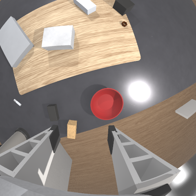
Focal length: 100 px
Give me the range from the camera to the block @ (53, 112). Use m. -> The block @ (53, 112) sits about 0.326 metres away.
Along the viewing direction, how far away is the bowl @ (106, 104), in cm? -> Around 35.8 centimetres.
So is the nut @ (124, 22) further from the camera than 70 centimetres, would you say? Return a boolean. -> False
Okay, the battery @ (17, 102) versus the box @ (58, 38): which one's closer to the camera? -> Closer: the box
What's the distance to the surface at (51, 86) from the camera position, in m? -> Close to 0.329 metres.
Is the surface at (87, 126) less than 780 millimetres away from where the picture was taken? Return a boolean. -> True
